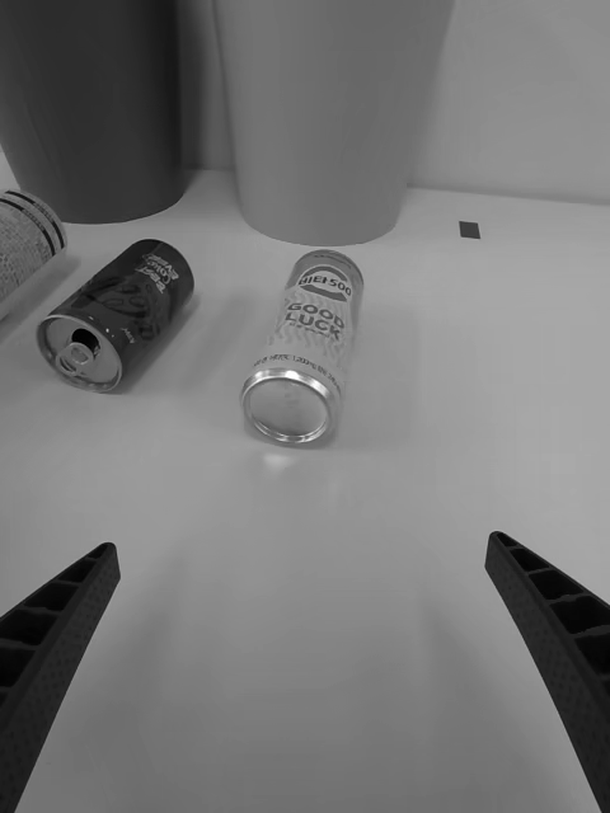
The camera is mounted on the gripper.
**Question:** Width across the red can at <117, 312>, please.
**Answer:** 52 mm

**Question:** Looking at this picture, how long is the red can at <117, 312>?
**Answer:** 111 mm

